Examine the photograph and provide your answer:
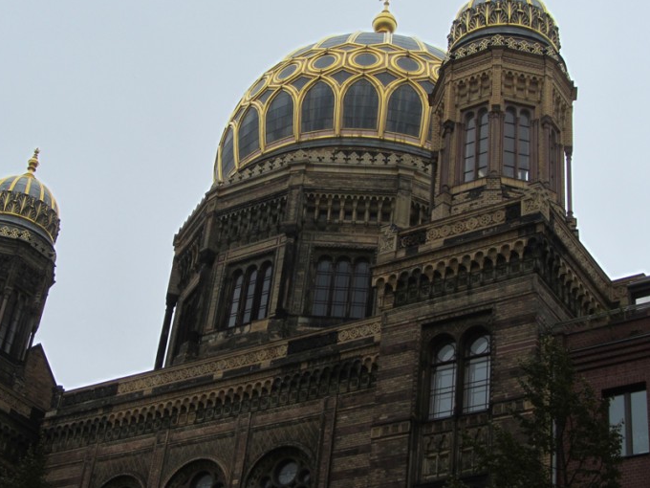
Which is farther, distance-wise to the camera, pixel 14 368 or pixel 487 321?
pixel 14 368

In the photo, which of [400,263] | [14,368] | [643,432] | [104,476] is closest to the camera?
[643,432]

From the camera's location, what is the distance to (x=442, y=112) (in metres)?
33.4

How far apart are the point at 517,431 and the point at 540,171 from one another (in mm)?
8735

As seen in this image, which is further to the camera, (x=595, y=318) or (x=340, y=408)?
(x=340, y=408)

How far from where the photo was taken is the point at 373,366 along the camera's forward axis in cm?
3063

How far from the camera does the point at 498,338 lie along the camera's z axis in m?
26.3

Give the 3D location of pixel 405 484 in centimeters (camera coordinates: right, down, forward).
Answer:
(161, 479, 2556)

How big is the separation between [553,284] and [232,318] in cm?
1522

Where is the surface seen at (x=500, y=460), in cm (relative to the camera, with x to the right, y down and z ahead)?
(266, 329, 1955)

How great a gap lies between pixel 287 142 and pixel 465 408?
20.0 metres

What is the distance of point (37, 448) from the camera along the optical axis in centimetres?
3534

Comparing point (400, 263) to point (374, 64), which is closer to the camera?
point (400, 263)

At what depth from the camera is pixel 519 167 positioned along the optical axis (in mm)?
31601

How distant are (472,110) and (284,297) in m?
9.80

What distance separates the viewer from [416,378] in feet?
88.8

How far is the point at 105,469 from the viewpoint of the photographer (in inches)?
1344

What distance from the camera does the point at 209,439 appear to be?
1287 inches

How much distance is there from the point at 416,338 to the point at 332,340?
483 centimetres

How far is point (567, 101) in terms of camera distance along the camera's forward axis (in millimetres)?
33954

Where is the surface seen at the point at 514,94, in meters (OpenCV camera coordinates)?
(4.82, -3.81, 32.72)

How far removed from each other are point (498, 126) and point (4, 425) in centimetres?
1632

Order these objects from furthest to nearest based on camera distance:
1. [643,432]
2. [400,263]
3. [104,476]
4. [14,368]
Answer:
[14,368] > [104,476] > [400,263] > [643,432]
